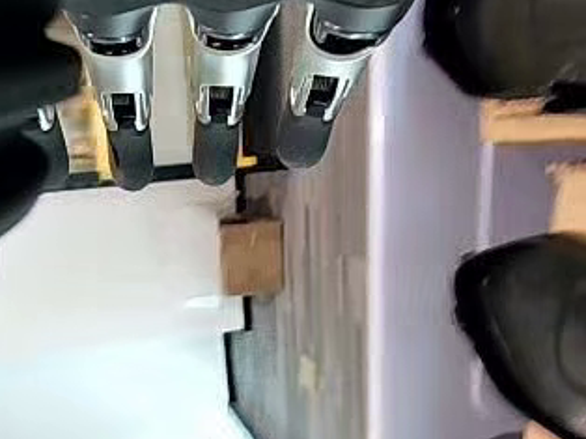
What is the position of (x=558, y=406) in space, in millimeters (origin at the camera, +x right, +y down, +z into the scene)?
(162, 117, 394)

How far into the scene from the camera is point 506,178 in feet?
1.350

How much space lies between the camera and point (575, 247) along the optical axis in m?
0.366

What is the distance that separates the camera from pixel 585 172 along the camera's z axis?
0.361 m

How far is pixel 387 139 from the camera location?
401 millimetres

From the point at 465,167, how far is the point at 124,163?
0.287 m

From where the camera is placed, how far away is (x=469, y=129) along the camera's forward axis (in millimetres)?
405

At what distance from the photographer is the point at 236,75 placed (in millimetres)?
153

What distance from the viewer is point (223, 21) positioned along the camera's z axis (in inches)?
5.18

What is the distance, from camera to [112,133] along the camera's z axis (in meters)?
0.166

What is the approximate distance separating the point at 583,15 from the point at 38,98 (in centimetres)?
28.8

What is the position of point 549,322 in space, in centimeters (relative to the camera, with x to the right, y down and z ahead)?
(15.3, 6.4, 39.0)

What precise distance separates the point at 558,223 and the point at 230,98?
0.902 ft

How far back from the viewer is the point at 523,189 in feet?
1.318

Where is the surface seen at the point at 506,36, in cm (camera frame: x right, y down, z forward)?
(10.6, -9.2, 33.4)
